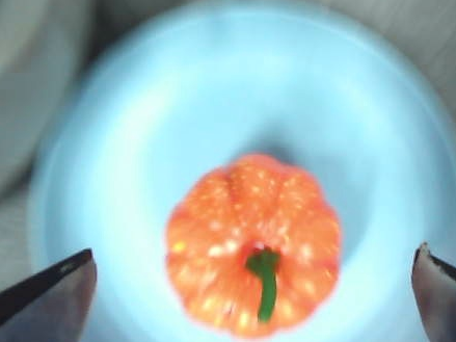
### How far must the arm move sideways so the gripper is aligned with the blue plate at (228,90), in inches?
0.5 to the left

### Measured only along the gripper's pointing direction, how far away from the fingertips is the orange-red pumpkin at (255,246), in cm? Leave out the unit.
4.3

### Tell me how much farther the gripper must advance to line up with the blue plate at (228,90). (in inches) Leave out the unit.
4.8

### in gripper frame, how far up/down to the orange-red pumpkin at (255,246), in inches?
0.8 down

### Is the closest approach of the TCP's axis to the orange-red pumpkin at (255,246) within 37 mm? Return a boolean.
true

